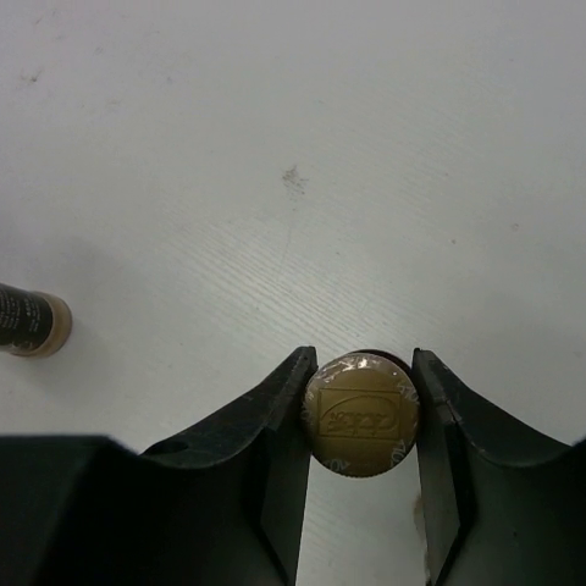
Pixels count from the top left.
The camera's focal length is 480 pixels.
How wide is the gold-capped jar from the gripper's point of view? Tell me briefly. Approximately 0.027 m.
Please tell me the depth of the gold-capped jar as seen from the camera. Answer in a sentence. It's roughly 0.110 m from the lens.
